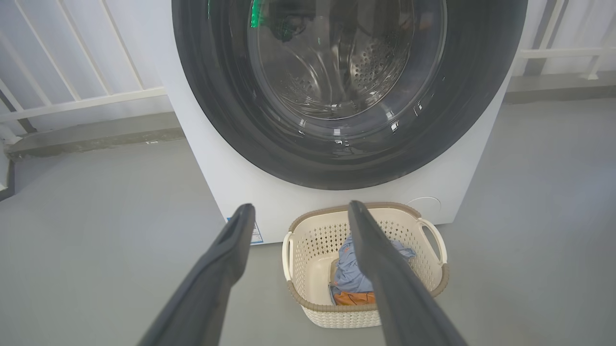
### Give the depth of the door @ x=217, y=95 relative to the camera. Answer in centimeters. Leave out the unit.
36.1

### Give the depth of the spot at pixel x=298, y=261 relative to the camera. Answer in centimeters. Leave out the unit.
50.3

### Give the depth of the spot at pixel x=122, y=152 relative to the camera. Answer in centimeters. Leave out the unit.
122.2

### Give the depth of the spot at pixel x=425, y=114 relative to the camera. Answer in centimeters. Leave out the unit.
39.7

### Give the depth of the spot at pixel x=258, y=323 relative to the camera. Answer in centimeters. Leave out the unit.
48.6

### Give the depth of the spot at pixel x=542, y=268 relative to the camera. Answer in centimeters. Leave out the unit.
50.1

